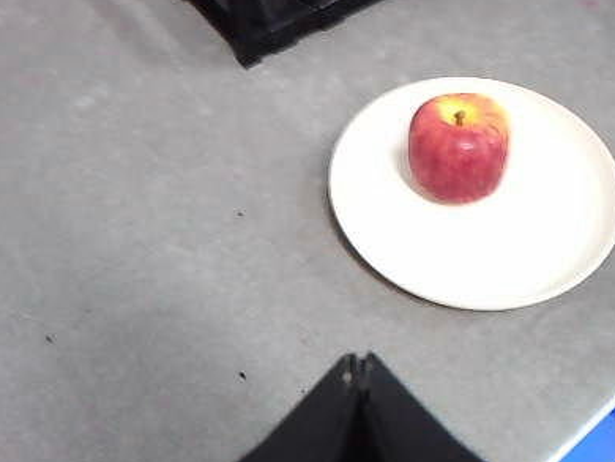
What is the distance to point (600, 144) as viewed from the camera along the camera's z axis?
0.509 metres

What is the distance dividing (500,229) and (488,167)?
0.148 feet

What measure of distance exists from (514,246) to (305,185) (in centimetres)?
15.6

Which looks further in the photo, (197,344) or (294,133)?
(294,133)

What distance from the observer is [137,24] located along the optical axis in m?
0.627

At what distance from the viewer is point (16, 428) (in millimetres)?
430

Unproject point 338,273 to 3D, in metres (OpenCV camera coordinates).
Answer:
(0.021, 0.029, 0.479)

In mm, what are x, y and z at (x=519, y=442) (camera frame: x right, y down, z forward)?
(123, 123, 409)

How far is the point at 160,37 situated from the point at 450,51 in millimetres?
245

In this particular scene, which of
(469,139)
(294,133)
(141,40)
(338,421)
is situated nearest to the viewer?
(338,421)

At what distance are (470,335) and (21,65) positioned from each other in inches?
16.49

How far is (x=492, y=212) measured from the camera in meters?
0.492

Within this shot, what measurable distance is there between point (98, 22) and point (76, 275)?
0.827 ft

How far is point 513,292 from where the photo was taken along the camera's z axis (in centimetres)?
45.5

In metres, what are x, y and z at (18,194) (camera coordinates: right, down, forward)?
(-0.204, -0.026, 0.527)

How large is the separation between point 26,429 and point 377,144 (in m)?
0.295

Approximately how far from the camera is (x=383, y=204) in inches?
19.57

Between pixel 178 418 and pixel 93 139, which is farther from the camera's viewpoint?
pixel 93 139

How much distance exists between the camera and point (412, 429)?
0.098m

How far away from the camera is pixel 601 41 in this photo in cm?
59.4

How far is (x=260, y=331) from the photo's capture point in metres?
0.457

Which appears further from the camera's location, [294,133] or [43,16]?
[43,16]

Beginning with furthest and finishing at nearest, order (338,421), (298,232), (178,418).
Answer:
(298,232), (178,418), (338,421)
